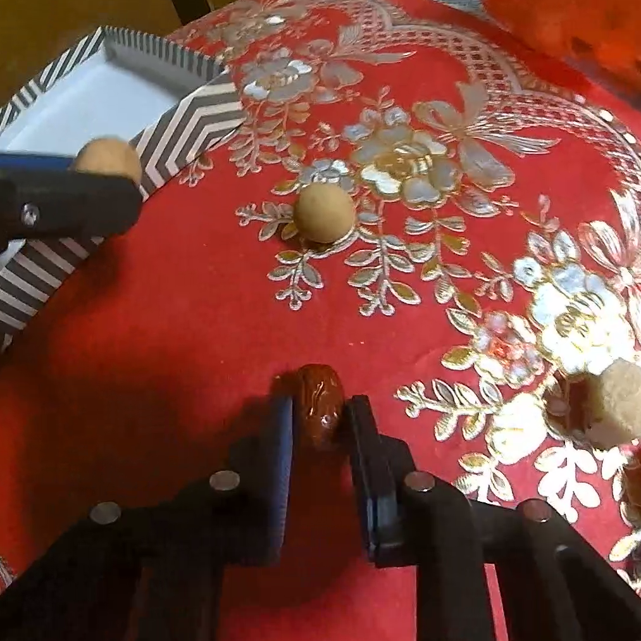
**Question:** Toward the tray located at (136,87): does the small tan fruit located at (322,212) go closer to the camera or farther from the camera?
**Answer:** Farther.

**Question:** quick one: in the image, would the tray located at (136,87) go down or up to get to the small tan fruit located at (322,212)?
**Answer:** Down.

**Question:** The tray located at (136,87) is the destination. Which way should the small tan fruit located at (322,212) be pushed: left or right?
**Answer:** Left.

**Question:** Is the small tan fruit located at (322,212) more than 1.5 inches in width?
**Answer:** Nope.

